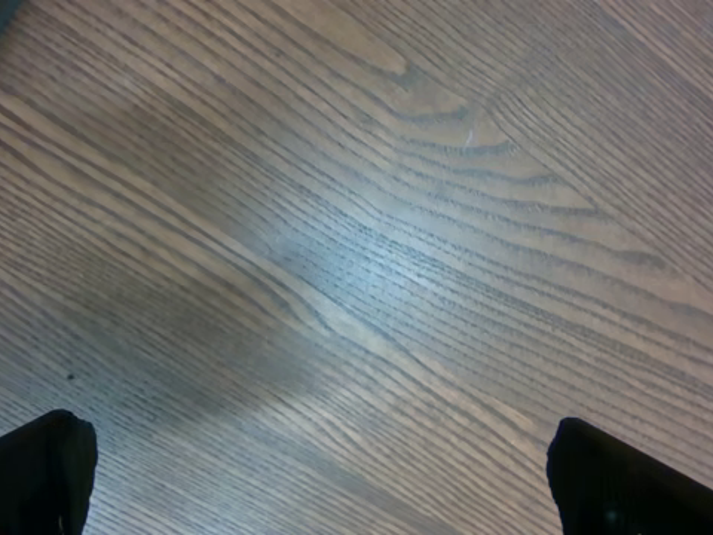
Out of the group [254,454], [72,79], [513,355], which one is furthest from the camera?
[513,355]

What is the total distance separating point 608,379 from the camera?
287mm

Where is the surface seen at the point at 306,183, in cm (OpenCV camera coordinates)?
(-2.5, -4.1, 23.7)

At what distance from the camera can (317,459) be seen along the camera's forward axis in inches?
9.74

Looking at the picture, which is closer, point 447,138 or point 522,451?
point 447,138

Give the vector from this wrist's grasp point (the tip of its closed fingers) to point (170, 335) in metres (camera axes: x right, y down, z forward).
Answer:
(-0.081, -0.002, 0.131)

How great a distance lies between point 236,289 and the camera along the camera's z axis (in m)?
0.232

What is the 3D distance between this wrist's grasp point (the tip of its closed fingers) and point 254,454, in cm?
16.2

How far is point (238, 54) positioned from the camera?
226 mm

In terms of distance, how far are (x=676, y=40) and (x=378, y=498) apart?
30.2 centimetres

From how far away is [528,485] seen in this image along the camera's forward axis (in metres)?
0.278

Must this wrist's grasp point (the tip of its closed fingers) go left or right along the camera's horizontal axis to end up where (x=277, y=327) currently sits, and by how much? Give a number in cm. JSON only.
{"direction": "left", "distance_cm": 3.1}

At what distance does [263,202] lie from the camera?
9.16 inches

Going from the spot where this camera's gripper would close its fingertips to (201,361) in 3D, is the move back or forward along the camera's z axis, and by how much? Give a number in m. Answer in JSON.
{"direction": "forward", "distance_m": 0.135}

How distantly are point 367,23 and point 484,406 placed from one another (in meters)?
0.209

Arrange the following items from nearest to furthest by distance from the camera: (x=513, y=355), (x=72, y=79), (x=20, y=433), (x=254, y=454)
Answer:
(x=20, y=433) → (x=72, y=79) → (x=254, y=454) → (x=513, y=355)

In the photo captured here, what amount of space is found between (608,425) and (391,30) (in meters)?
0.250

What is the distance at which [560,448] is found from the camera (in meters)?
0.096

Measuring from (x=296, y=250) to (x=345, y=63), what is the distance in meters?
0.096

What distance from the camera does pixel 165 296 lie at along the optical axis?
22.4 cm

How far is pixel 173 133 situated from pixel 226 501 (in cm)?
18.3

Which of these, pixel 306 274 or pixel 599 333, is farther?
pixel 599 333

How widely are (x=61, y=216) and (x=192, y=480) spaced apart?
0.142 m

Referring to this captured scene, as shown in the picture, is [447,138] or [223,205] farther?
[447,138]

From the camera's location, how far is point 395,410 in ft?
0.840

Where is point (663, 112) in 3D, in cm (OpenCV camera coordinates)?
(17.2, -8.7, 28.5)

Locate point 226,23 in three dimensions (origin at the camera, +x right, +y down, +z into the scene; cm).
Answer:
(-6.2, -11.6, 22.3)
